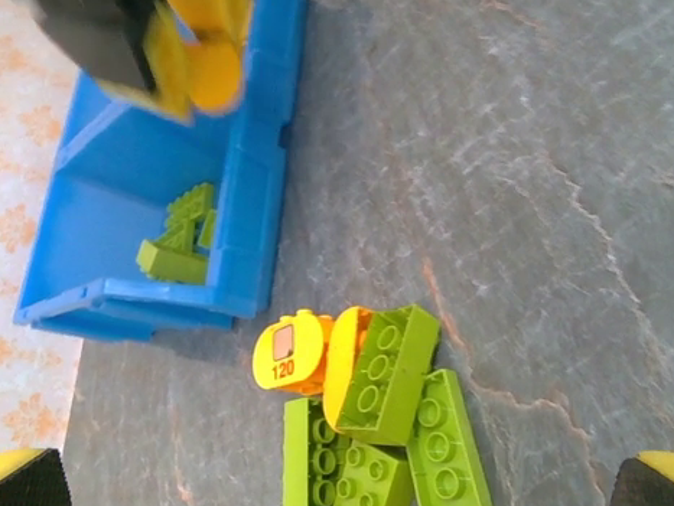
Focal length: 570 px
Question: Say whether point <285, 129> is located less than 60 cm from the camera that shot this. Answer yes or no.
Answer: yes

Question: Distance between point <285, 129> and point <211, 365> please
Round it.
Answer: 20 cm

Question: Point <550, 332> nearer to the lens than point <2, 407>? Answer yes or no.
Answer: yes

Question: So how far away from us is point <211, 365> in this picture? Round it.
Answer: 44 cm

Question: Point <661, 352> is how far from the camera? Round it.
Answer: 21 cm

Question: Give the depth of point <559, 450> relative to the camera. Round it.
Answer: 23 cm

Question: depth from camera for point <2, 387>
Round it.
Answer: 60 cm

